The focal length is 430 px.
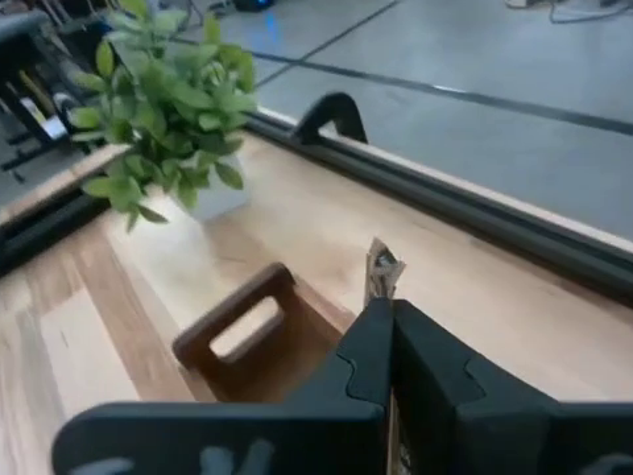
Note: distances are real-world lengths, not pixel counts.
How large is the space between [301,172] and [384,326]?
0.338 m

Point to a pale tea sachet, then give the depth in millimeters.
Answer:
(383,273), 123 millimeters

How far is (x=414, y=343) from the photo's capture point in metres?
0.078

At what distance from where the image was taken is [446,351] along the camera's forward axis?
0.242 ft

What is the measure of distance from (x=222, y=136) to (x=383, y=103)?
2179 millimetres

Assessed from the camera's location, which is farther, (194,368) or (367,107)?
(367,107)

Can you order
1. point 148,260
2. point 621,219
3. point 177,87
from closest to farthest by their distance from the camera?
point 177,87, point 148,260, point 621,219

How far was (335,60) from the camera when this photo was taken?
302.3 centimetres

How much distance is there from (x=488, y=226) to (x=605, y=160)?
1600 millimetres

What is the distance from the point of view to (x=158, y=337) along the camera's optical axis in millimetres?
315

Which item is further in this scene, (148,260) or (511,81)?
(511,81)

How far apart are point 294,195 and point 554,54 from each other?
2.378 meters

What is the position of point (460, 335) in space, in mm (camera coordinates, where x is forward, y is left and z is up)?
(236, -82, -56)

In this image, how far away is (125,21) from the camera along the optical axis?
0.313m

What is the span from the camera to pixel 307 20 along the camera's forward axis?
152.68 inches

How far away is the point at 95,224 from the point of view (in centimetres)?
46.8

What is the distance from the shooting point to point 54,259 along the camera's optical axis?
0.442 meters

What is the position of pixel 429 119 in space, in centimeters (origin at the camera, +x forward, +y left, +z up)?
(210.6, -56.5, 58.9)
